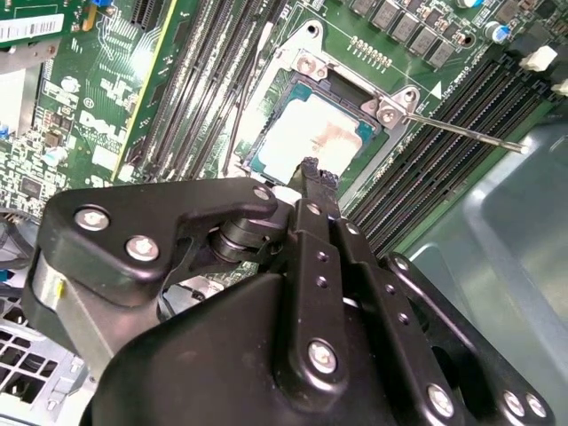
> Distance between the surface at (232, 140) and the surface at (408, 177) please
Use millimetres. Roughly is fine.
It comes to 95 mm.
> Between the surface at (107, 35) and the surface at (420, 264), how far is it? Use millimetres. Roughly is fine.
About 204 mm, straight-line.
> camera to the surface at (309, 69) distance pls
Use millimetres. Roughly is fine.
That's 161 mm.
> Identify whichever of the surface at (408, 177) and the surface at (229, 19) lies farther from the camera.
The surface at (408, 177) is deeper.
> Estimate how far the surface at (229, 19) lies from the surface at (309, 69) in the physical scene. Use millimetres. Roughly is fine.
About 41 mm apart.
